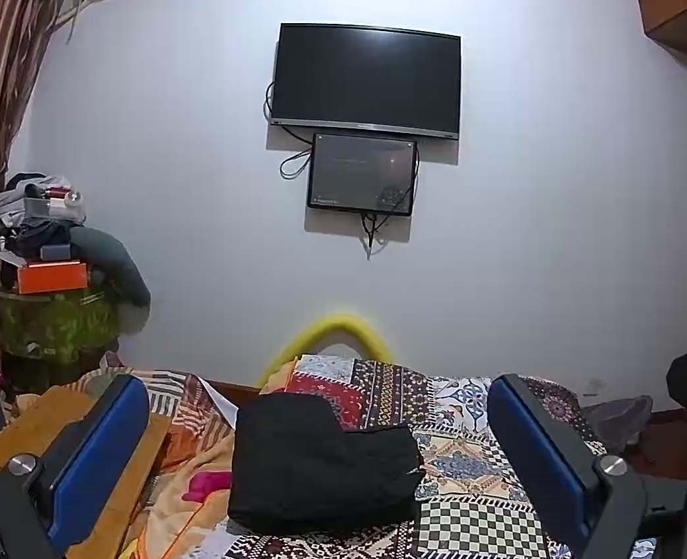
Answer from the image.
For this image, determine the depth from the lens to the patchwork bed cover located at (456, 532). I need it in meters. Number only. 0.47
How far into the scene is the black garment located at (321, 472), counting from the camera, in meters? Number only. 0.50
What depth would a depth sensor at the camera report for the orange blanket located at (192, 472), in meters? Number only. 0.65
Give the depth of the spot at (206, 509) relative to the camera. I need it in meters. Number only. 0.53
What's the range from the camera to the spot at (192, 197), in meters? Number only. 1.60
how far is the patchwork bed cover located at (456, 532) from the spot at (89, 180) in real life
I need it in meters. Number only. 1.93
